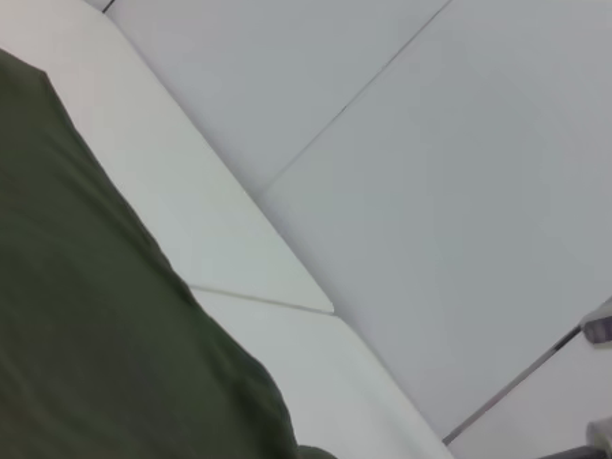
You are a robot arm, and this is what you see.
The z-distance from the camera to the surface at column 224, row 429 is 54.0 centimeters.
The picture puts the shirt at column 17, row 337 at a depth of 44.7 centimeters.
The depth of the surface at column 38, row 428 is 40.4 centimeters.
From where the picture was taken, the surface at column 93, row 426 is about 43.8 centimeters away.
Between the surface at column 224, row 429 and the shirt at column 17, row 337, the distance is 15.6 centimeters.
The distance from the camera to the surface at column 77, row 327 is 50.0 centimeters.
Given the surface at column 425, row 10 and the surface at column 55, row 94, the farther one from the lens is the surface at column 425, row 10.
